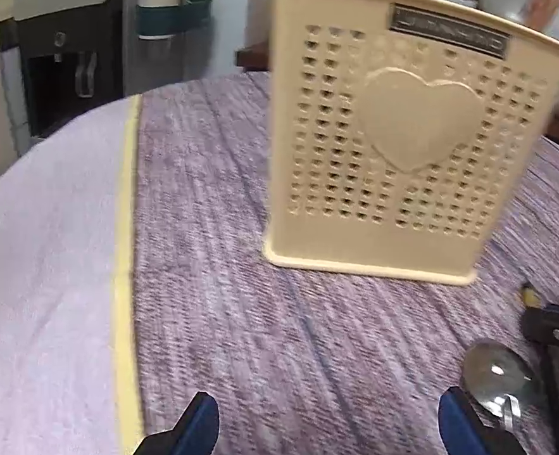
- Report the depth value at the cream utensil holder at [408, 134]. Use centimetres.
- around 16.7 centimetres
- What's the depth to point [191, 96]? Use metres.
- around 0.480 metres
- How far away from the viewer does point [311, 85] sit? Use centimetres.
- around 16.0 centimetres
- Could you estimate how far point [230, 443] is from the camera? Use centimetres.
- around 13.5 centimetres
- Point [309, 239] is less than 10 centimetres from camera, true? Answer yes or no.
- no
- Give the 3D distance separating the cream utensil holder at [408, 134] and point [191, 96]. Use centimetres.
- around 38.1 centimetres
